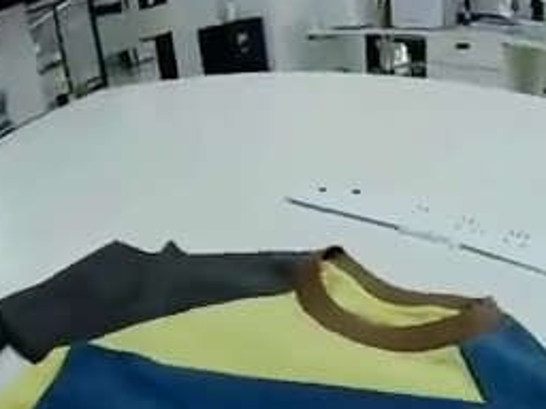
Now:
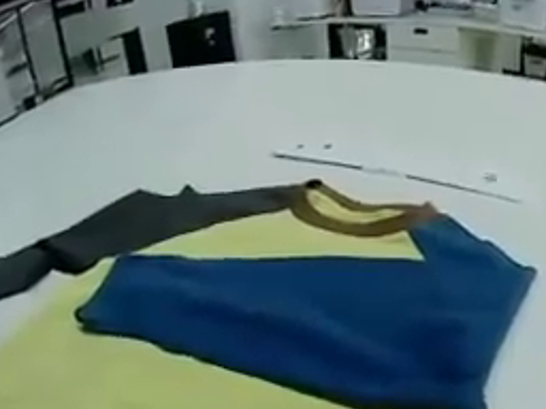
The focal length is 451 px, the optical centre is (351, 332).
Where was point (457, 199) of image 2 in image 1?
[524, 284]
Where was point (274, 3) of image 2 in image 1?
[309, 10]
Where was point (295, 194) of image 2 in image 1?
[305, 269]
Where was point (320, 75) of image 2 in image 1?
[352, 95]
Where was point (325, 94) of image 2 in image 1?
[356, 120]
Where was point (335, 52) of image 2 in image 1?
[373, 65]
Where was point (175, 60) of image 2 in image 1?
[206, 67]
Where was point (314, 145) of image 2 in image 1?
[339, 190]
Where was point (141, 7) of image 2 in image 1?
[174, 10]
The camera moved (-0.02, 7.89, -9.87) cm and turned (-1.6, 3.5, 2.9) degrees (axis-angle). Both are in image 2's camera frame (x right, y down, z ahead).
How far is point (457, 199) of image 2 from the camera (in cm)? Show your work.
In image 1: (524, 284)
Lens distortion: too large to triangulate
Estimated depth ~ 40.2 cm
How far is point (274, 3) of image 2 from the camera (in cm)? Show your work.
In image 1: (309, 10)
Lens distortion: too large to triangulate
Estimated depth ~ 234.6 cm
